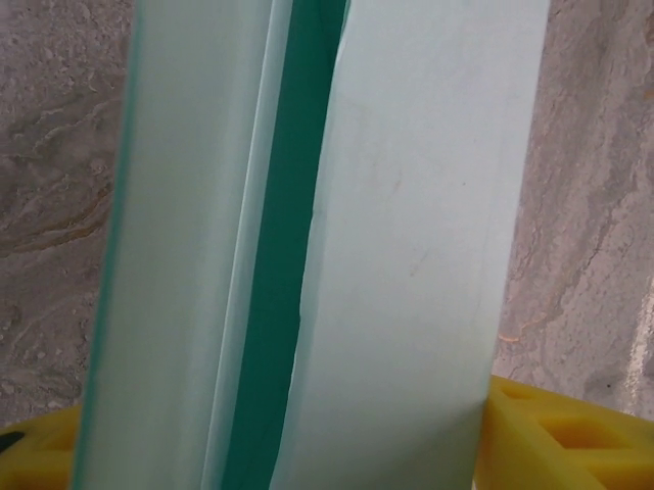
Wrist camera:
Estimate, in the real 3D scene, the distance from the box seen at (409, 255) to pixel (409, 139).

About 0.020 m

Estimate the distance from the camera to the box seen at (409, 255).

About 0.069 m

Which sits further from the lens, pixel (512, 279) or pixel (211, 202)?

Pixel (512, 279)

Estimate the distance from the camera to pixel (302, 426).

About 0.066 m

